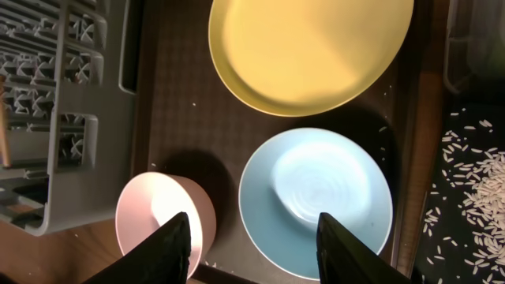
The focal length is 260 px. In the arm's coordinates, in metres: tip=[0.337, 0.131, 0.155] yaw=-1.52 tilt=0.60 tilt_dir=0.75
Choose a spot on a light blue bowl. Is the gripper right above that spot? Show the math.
Light blue bowl: pixel (311, 174)
Going straight down, the gripper lands at: (319, 181)
Offset right in the image ≈ -0.007 m
Offset up in the image ≈ 0.006 m
Image right, in the arm's axes = (cos(yaw), sin(yaw)) = (cos(-1.52), sin(-1.52)) = (0.051, -0.999)
Image up, in the arm's axes = (-sin(yaw), cos(yaw)) = (0.999, 0.051)
Move = offset right × image right + offset up × image up = -0.007 × (0.051, -0.999) + 0.006 × (0.999, 0.051) = (0.006, 0.007) m
Goal = tip + move = (0.337, 0.131) + (0.006, 0.007) = (0.343, 0.138) m
Distance to move = √(0.006² + 0.007²) = 0.009 m
Lined up (within 0.02 m)? 0.009 < 0.02, so yes
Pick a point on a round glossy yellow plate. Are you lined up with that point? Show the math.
Round glossy yellow plate: pixel (302, 51)
Going straight down, the gripper lands at: (319, 181)
Offset right in the image ≈ -0.015 m
Offset up in the image ≈ 0.125 m
Image right, in the arm's axes = (cos(yaw), sin(yaw)) = (cos(-1.52), sin(-1.52)) = (0.051, -0.999)
Image up, in the arm's axes = (-sin(yaw), cos(yaw)) = (0.999, 0.051)
Move = offset right × image right + offset up × image up = -0.015 × (0.051, -0.999) + 0.125 × (0.999, 0.051) = (0.124, 0.021) m
Goal = tip + move = (0.337, 0.131) + (0.124, 0.021) = (0.461, 0.152) m
Distance to move = √(0.124² + 0.021²) = 0.126 m
Lined up (within 0.02 m)? 0.126 ≥ 0.02, so no
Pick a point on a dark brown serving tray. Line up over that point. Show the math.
Dark brown serving tray: pixel (200, 131)
Going straight down, the gripper lands at: (319, 181)
Offset right in the image ≈ -0.134 m
Offset up in the image ≈ 0.051 m
Image right, in the arm's axes = (cos(yaw), sin(yaw)) = (cos(-1.52), sin(-1.52)) = (0.051, -0.999)
Image up, in the arm's axes = (-sin(yaw), cos(yaw)) = (0.999, 0.051)
Move = offset right × image right + offset up × image up = -0.134 × (0.051, -0.999) + 0.051 × (0.999, 0.051) = (0.044, 0.136) m
Goal = tip + move = (0.337, 0.131) + (0.044, 0.136) = (0.381, 0.267) m
Distance to move = √(0.044² + 0.136²) = 0.143 m
Lined up before the move (within 0.02 m)? 0.143 ≥ 0.02, so no
